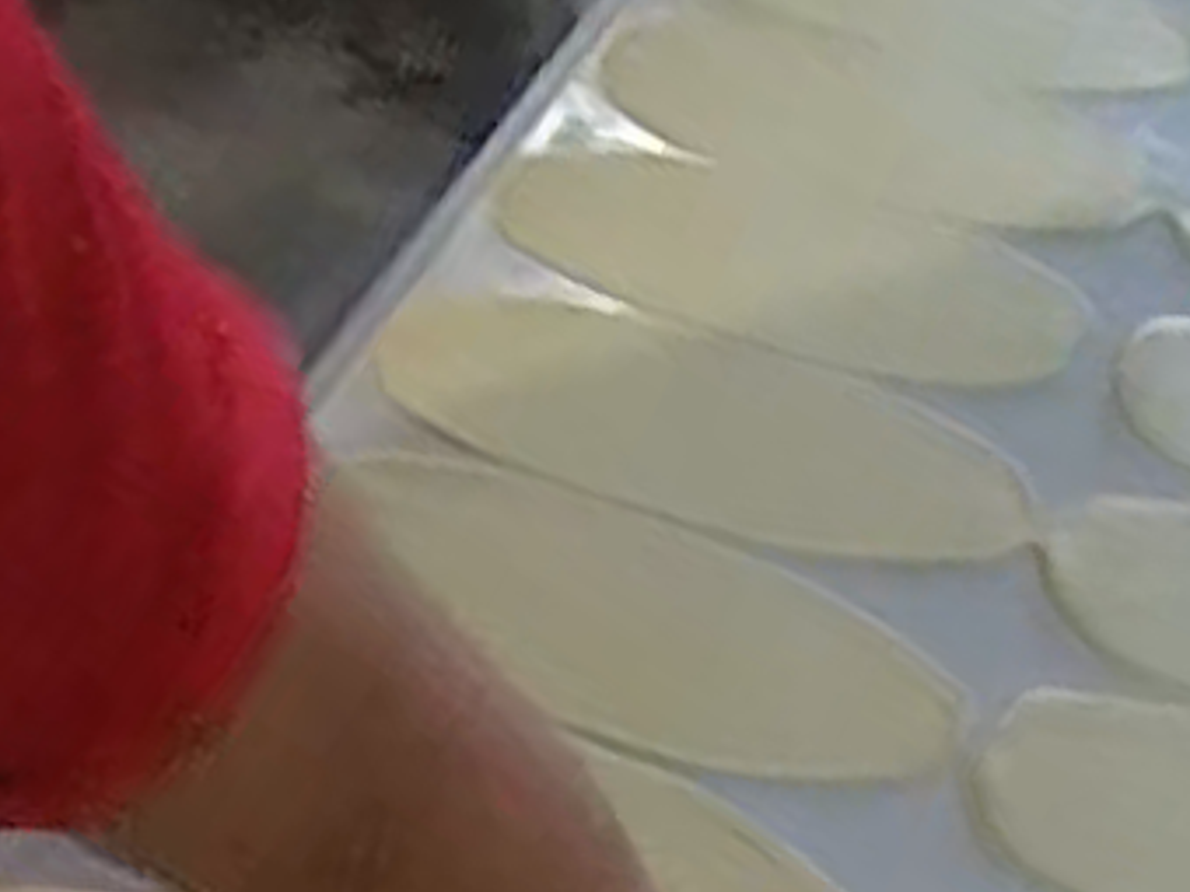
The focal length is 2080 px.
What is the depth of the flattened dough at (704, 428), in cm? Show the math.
Edge pixels: (373, 344), (1034, 536)
Physical size ≈ 24.1 cm
Apparent size = √((1034 − 373)² + (536 − 344)²) = 688 px
Depth = focal length × physical size ÷ apparent size = 2080 × 24.1 ÷ 688 = 72.9 cm
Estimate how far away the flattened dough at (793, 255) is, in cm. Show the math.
Edge pixels: (500, 184), (1080, 340)
Physical size ≈ 23.0 cm
Apparent size = √((1080 − 500)² + (340 − 184)²) = 601 px
Depth = focal length × physical size ÷ apparent size = 2080 × 23.0 ÷ 601 = 79.6 cm
